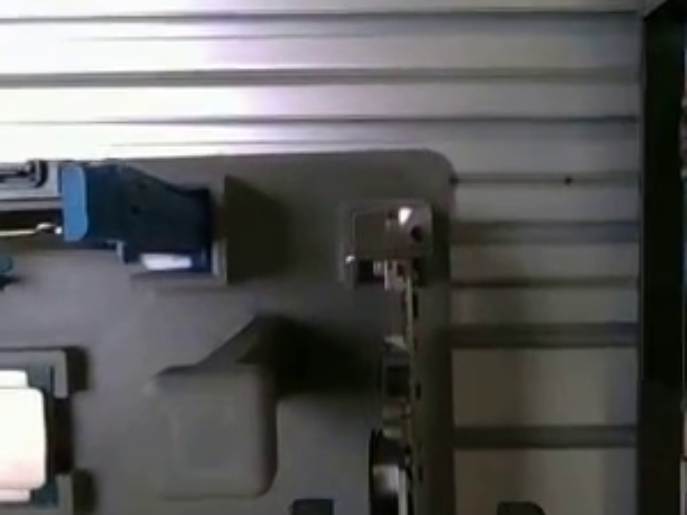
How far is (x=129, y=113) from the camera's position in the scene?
35.2 centimetres

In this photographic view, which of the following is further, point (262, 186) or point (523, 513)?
point (262, 186)

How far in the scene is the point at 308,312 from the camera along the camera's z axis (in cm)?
34.3

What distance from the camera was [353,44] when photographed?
1.142 ft

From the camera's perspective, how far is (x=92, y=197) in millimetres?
183

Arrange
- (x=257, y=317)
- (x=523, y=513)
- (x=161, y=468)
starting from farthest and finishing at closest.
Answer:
(x=257, y=317) > (x=161, y=468) > (x=523, y=513)

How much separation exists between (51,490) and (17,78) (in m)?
0.160

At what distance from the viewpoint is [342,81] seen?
0.349m

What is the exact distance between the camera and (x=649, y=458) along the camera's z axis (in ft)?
1.079

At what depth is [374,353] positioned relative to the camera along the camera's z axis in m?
0.343

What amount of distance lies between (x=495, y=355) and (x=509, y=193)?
63mm

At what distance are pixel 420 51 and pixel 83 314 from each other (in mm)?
163

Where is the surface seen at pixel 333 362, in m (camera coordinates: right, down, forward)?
(-0.004, 0.040, 0.343)

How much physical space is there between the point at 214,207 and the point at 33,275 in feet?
0.290

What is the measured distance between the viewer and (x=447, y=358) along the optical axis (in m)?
0.347

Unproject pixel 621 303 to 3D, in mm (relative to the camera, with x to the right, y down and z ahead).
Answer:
(107, 18, 345)

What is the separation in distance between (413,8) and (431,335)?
12.5 centimetres

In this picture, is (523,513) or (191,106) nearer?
(523,513)

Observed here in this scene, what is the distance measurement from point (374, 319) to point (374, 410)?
0.035m

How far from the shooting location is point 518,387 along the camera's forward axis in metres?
0.348

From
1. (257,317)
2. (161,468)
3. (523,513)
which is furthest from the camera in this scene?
(257,317)

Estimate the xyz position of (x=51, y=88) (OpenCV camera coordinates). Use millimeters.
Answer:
(-114, -66, 353)

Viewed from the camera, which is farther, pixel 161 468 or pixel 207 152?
pixel 207 152
